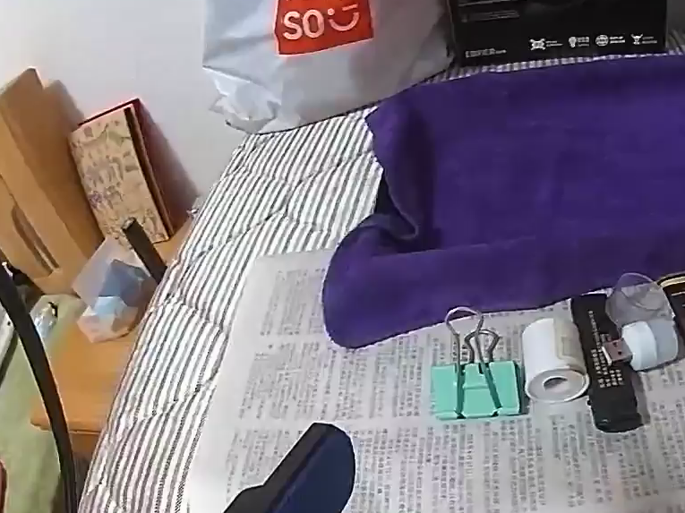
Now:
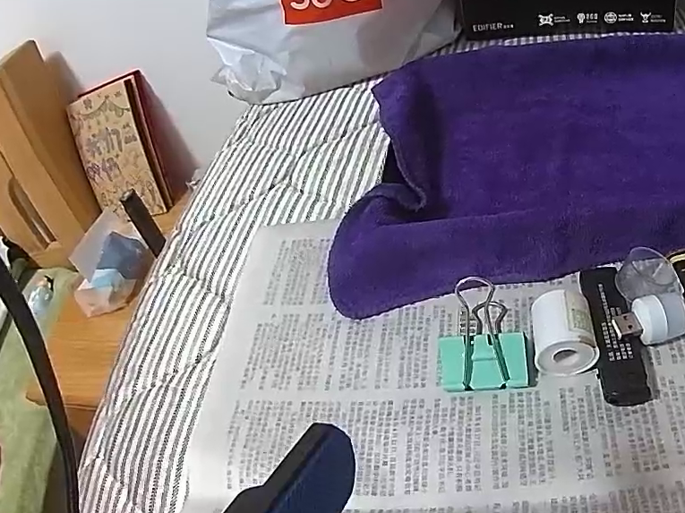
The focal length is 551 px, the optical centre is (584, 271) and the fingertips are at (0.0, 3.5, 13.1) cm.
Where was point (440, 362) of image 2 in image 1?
[433, 391]
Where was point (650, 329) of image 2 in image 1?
[640, 355]
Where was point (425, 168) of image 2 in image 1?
[418, 198]
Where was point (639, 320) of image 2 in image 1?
[629, 346]
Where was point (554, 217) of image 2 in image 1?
[544, 244]
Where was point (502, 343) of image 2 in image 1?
[493, 371]
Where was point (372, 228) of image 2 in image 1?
[365, 259]
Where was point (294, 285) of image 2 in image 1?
[290, 315]
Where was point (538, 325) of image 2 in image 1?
[529, 353]
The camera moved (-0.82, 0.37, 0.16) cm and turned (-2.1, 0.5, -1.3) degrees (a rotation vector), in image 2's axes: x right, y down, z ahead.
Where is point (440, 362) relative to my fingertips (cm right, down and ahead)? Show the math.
Same point in image 1: (433, 391)
Lens distortion: too large to triangulate
Estimated depth ~ 26.7 cm
Right of the camera ~ -7.2 cm
Down from the camera ~ 4.6 cm
Offset = (right, down, depth) - fingertips = (-7.2, 4.6, 26.7) - (0.0, 3.5, 13.1) = (-7.2, 1.1, 13.6) cm
Would closing now pinch that exact spot? no
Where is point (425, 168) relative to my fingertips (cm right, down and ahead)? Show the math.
Same point in image 1: (418, 198)
Lens distortion: too large to triangulate
Estimated depth ~ 34.6 cm
Right of the camera ~ -10.4 cm
Down from the camera ~ -6.7 cm
Offset = (right, down, depth) - fingertips = (-10.4, -6.7, 34.6) - (0.0, 3.5, 13.1) = (-10.4, -10.2, 21.5) cm
Would closing now pinch that exact spot? no
